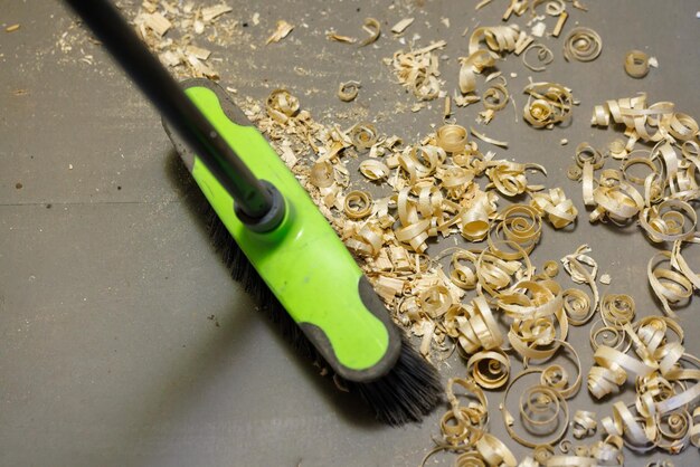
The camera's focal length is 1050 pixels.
Query: How long is the green plastic broom head, measured along its longest visible side?
1: 1218 millimetres
2: 132 millimetres
3: 581 millimetres
4: 277 millimetres
Result: 4
Query: Jaw opening for the green plastic broom head?
1: 120 millimetres
2: 66 millimetres
Result: 2
Query: From where this photo was taken, how far away is the green plastic broom head?
1: 1675 millimetres
2: 829 millimetres
3: 410 millimetres
Result: 2
Query: Grasp planning: width of the curled wood shaving at column 537, row 413?
1: 338 millimetres
2: 54 millimetres
3: 183 millimetres
4: 99 millimetres
Result: 2
